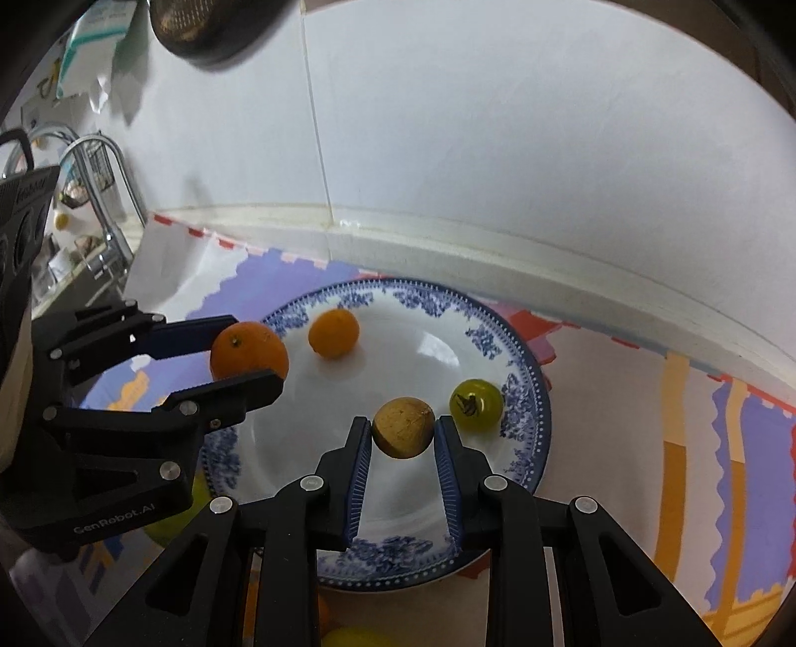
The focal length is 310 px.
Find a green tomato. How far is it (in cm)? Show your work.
Location: (476, 400)
Edge pixels: (449, 403), (503, 407)
Size in pixels = sqrt((503 - 449)^2 + (407 - 403)^2) = 54 px
Real size ≈ 2.9 cm
Depth = focal length * real size / size in pixels = 310 * 2.9 / 54 = 16.6 cm
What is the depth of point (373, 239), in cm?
24.4
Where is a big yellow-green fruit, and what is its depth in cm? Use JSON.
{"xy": [175, 524], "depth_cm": 9.7}
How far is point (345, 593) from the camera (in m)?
0.111
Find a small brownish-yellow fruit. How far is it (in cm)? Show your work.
Location: (404, 421)
Edge pixels: (398, 458), (407, 397)
Size in pixels = sqrt((407 - 398)^2 + (458 - 397)^2) = 62 px
Real size ≈ 2.5 cm
Depth = focal length * real size / size in pixels = 310 * 2.5 / 62 = 12.5 cm
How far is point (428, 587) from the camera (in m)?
0.113
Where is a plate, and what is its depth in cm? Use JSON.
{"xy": [427, 338], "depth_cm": 21.6}
